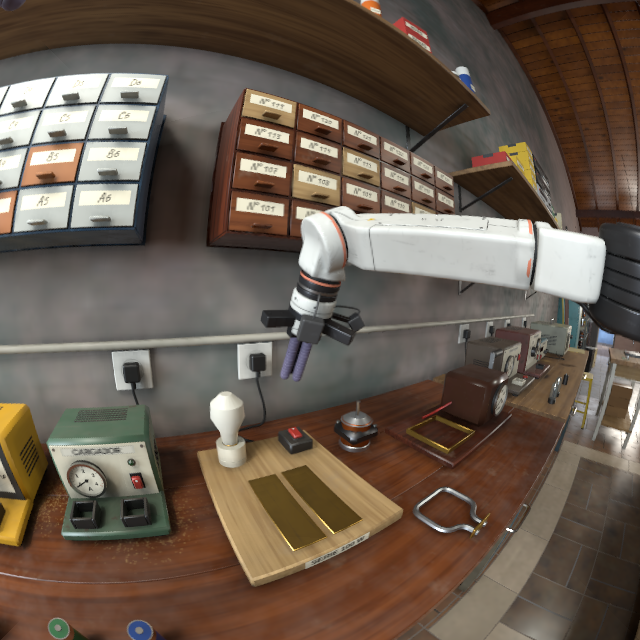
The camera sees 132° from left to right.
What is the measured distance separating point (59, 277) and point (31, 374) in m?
0.218

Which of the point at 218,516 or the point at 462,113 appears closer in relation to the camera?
the point at 218,516

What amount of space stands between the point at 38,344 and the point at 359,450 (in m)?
0.703

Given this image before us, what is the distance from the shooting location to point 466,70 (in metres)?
0.586

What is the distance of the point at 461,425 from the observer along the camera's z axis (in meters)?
0.571

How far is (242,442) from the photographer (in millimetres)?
443

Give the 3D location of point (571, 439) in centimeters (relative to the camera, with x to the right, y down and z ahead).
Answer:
(233.4, 110.9, 164.1)

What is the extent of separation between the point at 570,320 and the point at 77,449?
13.550 feet

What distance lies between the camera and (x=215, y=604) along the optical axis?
173 millimetres

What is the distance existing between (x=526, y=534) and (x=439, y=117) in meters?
1.988

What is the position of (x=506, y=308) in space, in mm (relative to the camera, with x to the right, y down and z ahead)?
(1143, -70, 1432)

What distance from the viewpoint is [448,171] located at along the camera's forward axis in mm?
961

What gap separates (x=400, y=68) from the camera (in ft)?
1.643

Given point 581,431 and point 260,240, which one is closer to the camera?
point 260,240

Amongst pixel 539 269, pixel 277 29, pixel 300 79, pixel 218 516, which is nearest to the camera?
pixel 539 269

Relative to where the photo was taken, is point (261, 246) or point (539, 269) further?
point (261, 246)

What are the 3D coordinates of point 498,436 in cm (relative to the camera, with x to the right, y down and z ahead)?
(44.1, 28.8, 54.4)

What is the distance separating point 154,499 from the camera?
0.300 metres

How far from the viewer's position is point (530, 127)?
1847 millimetres

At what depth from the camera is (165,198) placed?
1.542 feet

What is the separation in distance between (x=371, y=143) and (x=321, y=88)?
309 mm

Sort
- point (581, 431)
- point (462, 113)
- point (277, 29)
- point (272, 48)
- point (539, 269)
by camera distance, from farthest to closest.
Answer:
point (581, 431)
point (462, 113)
point (272, 48)
point (277, 29)
point (539, 269)

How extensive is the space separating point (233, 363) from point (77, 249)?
42.6 centimetres
